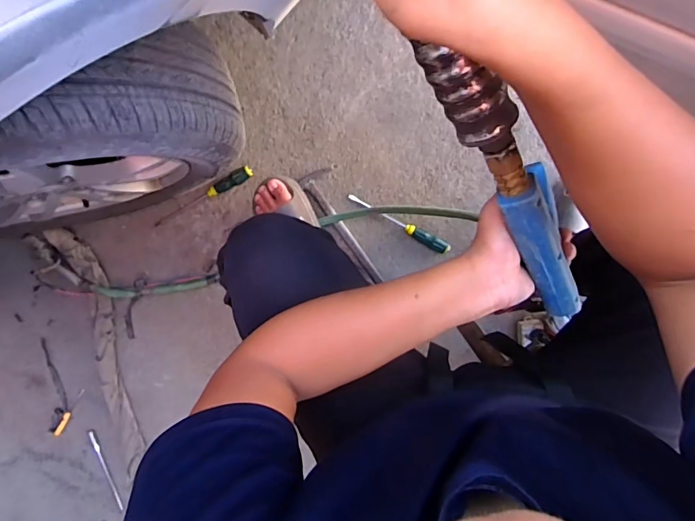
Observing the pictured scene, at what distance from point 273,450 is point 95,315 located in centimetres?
82.5

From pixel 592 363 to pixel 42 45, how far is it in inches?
28.31

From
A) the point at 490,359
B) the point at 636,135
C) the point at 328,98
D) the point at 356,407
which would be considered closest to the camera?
the point at 636,135

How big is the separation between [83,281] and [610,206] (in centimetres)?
99.2

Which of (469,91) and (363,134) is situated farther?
(363,134)

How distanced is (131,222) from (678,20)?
3.576 ft

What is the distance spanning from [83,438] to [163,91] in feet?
2.928

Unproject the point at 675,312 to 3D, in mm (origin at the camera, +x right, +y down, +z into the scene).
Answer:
(222, 35, 292)

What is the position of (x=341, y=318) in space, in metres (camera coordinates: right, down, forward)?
(-0.005, 0.055, 0.408)

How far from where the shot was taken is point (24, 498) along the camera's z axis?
104.5 centimetres

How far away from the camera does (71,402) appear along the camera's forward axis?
1.004 meters

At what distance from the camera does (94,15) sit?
0.332m

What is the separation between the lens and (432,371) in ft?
1.877

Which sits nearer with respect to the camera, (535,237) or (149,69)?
(535,237)

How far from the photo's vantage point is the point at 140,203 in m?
0.913

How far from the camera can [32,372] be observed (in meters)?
0.985

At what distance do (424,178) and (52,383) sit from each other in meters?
0.970

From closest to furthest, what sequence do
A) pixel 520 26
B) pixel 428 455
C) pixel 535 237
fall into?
pixel 520 26, pixel 428 455, pixel 535 237

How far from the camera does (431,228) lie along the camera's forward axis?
37.92 inches

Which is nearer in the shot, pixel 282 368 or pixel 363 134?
pixel 282 368

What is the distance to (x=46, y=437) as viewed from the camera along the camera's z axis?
1.010 meters

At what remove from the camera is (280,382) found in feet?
1.266

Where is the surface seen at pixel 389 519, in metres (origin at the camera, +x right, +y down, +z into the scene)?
(0.024, 0.148, 0.247)
